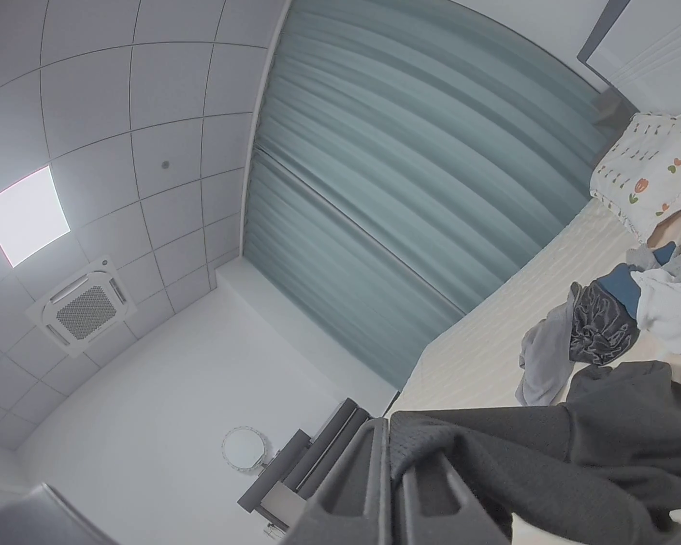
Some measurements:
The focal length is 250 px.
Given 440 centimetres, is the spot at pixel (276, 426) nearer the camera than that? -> yes
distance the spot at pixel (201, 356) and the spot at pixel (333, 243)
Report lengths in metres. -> 2.22 metres
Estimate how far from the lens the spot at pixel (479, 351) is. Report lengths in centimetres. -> 92 centimetres
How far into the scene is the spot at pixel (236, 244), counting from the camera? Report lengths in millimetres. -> 3338 millimetres
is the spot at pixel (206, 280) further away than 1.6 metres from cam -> yes
